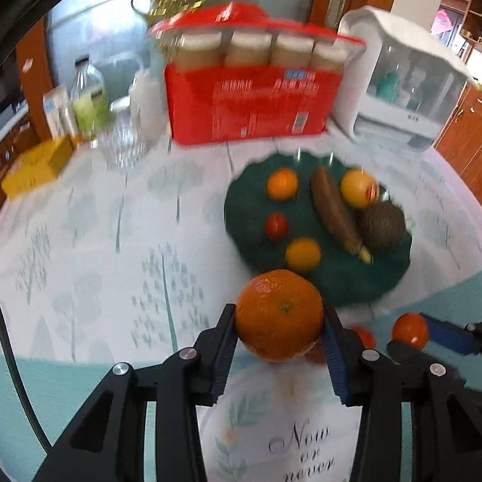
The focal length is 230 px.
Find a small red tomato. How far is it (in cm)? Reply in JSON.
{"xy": [277, 224], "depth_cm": 24.7}
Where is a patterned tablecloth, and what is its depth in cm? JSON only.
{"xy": [89, 241], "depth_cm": 22.7}
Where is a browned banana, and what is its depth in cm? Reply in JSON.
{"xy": [335, 211], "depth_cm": 24.9}
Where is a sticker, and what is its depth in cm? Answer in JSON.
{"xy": [372, 191], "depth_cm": 27.7}
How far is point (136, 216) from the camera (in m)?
0.257
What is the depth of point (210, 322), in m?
0.209
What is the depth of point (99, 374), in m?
0.156
